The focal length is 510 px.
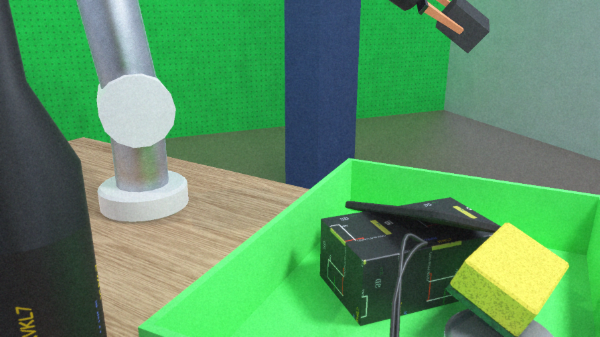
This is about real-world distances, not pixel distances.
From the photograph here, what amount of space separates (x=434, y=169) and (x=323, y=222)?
2298 mm

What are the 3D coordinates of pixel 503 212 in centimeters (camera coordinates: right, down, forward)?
(24.2, 5.2, 60.1)

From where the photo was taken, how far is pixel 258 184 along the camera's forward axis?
2.586 feet

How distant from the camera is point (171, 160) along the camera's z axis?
35.35 inches

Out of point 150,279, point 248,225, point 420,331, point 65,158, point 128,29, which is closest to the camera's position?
point 65,158

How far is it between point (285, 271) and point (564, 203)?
12.71 inches

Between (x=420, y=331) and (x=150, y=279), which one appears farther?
(x=150, y=279)

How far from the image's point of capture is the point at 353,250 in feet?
1.46

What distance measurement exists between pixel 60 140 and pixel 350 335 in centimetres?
28.5

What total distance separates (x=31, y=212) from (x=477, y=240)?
37.0cm

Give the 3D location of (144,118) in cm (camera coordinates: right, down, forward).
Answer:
(-19.2, -6.2, 62.4)

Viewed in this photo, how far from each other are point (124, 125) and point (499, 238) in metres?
0.44

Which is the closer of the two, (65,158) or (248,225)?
(65,158)

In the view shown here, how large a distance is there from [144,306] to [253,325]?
0.11 m

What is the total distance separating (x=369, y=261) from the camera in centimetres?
43.2

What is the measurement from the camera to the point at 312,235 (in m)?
0.58

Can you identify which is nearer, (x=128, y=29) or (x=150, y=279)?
(x=150, y=279)

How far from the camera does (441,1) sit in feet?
2.72

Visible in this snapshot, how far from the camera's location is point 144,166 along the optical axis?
658 mm

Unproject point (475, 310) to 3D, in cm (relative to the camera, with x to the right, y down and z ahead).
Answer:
(13.6, 11.0, 39.0)

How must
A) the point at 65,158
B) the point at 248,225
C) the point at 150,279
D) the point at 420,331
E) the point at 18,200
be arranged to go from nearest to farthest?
1. the point at 18,200
2. the point at 65,158
3. the point at 420,331
4. the point at 150,279
5. the point at 248,225

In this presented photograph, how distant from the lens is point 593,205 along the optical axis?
55.6cm

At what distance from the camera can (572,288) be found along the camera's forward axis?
20.11 inches
